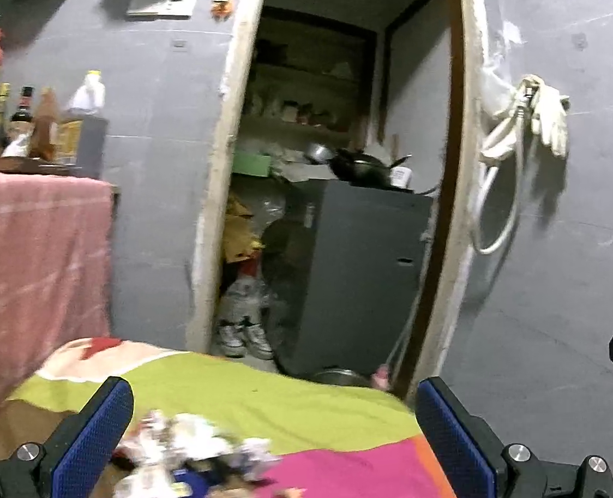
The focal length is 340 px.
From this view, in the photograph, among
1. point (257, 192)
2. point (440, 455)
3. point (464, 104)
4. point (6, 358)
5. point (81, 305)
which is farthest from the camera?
point (257, 192)

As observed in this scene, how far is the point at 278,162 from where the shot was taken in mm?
1971

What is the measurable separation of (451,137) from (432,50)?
776mm

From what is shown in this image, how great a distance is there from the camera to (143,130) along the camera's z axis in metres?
0.684

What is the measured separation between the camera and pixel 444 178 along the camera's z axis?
3.329 ft

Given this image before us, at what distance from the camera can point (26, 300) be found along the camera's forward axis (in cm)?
31.4

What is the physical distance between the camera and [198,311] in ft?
2.577

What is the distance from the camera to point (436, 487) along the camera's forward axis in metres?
0.238

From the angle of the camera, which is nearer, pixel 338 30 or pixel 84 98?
pixel 84 98

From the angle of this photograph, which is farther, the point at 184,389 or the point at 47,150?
the point at 47,150

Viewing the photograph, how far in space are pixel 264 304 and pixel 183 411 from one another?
1.416 m

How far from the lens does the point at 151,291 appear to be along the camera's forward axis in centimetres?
74.3

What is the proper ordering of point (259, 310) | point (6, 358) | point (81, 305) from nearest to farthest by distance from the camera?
point (6, 358) → point (81, 305) → point (259, 310)

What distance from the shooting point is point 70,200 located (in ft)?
1.398

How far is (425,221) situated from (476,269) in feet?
1.381

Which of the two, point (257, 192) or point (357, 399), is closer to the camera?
point (357, 399)

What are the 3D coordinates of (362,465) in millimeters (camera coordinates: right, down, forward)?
(60, 206, 271)

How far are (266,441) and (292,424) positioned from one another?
62 millimetres

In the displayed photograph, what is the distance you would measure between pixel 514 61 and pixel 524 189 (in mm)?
454

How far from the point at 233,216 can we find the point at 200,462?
1541 millimetres

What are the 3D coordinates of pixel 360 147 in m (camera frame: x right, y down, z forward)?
(0.355, -0.655, 2.066)

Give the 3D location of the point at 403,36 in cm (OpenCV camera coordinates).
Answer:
(61.8, -129.5, 167.8)

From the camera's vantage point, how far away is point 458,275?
37.00 inches
